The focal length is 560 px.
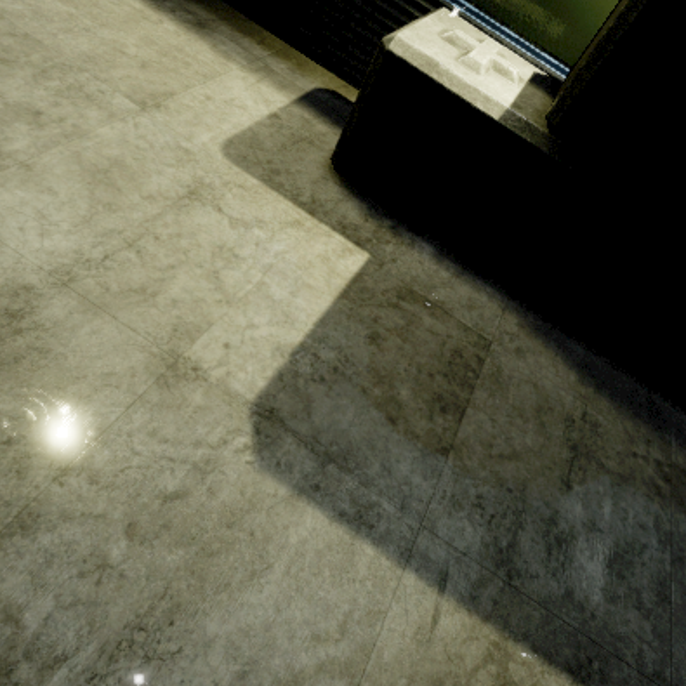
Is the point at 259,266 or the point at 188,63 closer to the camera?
the point at 259,266

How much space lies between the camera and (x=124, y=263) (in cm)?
264

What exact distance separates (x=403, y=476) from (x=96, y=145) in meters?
2.35

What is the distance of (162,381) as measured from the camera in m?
2.38

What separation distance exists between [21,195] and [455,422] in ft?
7.64

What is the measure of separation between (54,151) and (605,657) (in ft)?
11.4

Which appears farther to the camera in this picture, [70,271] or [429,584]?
[70,271]

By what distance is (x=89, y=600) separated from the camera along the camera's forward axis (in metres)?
1.89

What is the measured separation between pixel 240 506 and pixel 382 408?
2.65 ft

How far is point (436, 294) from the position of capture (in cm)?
330

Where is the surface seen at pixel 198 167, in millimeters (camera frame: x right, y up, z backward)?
(-816, 1024, -3190)

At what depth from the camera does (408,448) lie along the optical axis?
2607mm

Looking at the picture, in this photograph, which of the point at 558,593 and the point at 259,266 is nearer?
the point at 558,593

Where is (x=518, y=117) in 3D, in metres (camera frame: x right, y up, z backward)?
(0.97, 1.25, -2.88)

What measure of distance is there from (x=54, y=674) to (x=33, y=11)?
12.0ft

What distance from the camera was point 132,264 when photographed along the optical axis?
2.65 meters

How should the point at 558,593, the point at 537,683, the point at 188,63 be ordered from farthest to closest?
the point at 188,63 > the point at 558,593 > the point at 537,683

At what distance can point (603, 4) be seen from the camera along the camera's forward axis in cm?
337

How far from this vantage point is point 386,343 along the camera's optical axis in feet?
9.62

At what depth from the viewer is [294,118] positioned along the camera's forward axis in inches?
151

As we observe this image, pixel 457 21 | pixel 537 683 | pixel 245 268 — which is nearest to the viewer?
pixel 537 683

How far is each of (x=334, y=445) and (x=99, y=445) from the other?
3.00ft

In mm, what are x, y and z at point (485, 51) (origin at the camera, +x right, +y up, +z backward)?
(859, 1751, -3110)
